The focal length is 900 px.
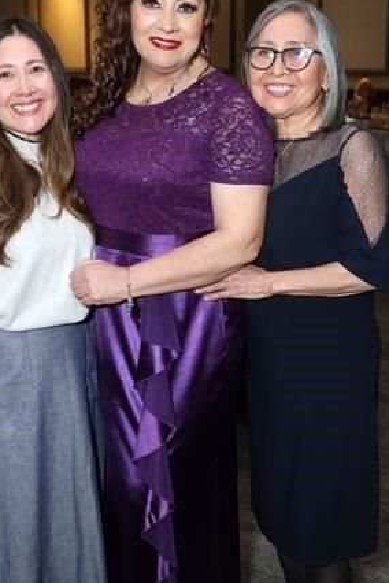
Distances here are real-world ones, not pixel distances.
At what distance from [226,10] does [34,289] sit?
11.4m

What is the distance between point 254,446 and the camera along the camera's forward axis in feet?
6.56

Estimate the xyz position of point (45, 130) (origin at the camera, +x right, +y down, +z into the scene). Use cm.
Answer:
(-29, -32, 177)

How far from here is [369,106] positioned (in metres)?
9.61

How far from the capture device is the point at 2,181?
1693mm

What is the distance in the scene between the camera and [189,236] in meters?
1.69

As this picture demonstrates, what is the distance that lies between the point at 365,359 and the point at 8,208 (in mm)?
783

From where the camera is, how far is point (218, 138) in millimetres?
1605

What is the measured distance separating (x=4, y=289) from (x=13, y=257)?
7cm

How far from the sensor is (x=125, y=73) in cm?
175

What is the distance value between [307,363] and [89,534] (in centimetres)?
59

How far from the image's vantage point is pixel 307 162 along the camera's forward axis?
1.77 m

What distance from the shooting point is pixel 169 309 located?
1.76m

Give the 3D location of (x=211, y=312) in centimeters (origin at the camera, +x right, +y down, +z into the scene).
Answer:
(3, 4, 178)

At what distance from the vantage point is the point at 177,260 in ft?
5.41

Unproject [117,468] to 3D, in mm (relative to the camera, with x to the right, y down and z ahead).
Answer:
(-159, 365, 1853)

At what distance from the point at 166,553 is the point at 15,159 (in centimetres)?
84

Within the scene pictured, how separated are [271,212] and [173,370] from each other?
37cm
